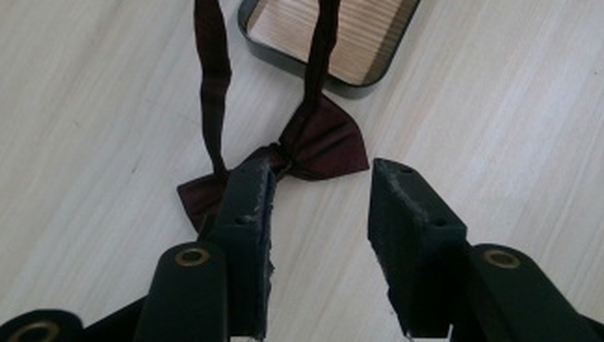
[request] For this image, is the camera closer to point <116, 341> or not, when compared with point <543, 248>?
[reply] Yes.
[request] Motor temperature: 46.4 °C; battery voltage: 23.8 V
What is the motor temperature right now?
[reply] The motor temperature is 46.4 °C.
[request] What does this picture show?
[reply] It shows a robot gripper's open black fingers over a dark bow tie on a light wood-grain surface, with part of a tray at the top.
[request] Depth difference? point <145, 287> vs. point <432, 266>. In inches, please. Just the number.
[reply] 7.2
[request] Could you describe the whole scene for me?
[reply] A dark reddish bow tie with its strap lies on a pale wood-grain surface, partly hidden by one of the gripper's black fingers. The strap runs up toward a dark-rimmed tray with a wood-look base, which is cut off by the top of the photo. The two open gripper fingers reach in from the bottom.
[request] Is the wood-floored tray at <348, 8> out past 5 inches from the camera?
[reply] Yes.
